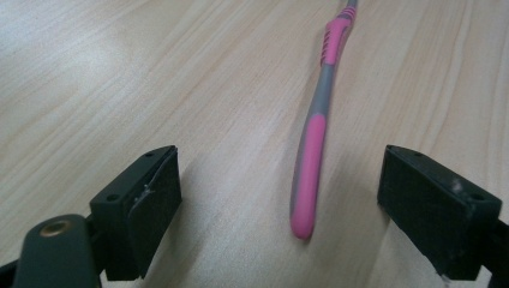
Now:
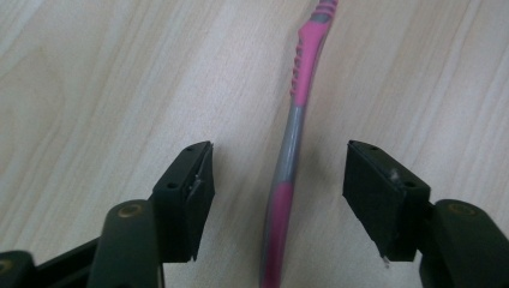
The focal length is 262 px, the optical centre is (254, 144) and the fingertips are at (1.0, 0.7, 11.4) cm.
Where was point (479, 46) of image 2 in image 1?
[481, 42]
